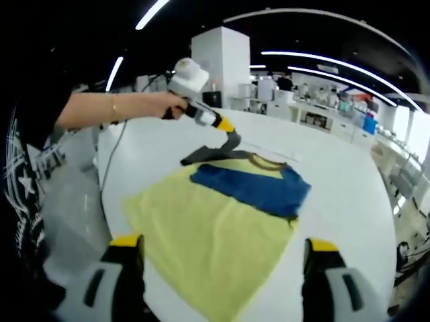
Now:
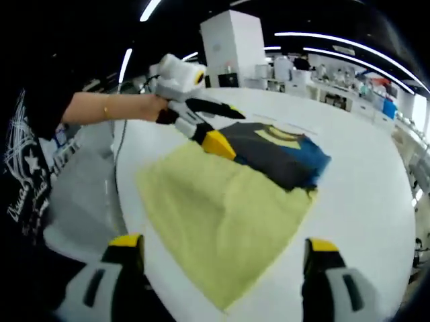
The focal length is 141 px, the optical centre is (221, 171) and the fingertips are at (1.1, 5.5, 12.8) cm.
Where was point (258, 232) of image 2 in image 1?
[246, 260]
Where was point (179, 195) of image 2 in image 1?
[169, 225]
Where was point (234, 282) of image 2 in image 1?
[228, 303]
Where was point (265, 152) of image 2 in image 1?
[250, 183]
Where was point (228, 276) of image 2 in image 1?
[222, 298]
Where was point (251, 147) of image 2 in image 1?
[236, 178]
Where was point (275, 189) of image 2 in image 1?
[259, 220]
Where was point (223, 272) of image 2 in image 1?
[217, 295]
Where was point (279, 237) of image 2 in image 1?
[265, 265]
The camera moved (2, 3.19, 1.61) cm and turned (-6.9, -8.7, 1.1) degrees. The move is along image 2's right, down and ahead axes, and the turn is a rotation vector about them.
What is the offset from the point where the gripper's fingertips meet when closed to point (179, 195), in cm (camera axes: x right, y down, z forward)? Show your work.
Match in image 1: (169, 225)
Lens distortion: too large to triangulate
Estimated depth ~ 27.1 cm
Right of the camera ~ -8.3 cm
Down from the camera ~ 4.7 cm
Offset = (right, down, depth) - fingertips = (-8.3, 4.7, 27.1) - (1.1, 5.5, 12.8) = (-9.4, -0.8, 14.3) cm
Would closing now pinch that exact spot? no
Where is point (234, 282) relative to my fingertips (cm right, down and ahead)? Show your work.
Match in image 1: (228, 303)
Lens distortion: significant, but it mostly cancels in the depth
Corrected for the turn = (228, 303) rotated by (6.9, 8.7, -1.1) degrees = (250, 276)
Disparity in x = 250 - 234 = 16 px
Pixels from centre = 250 - 221 = 29 px
Depth = (focal length * move right - pixels from centre * move ahead) / disparity = (141 * 2 - 29 * 1.61) / 16 = (282 - 46.69) / 16 = 235.31 / 16 = 14.7 cm
Right of the camera ~ 1.8 cm
Down from the camera ~ 14.8 cm
Offset = (right, down, depth) - fingertips = (1.8, 14.8, 14.7) - (1.1, 5.5, 12.8) = (0.7, 9.3, 1.9) cm
Would closing now pinch that exact spot? no
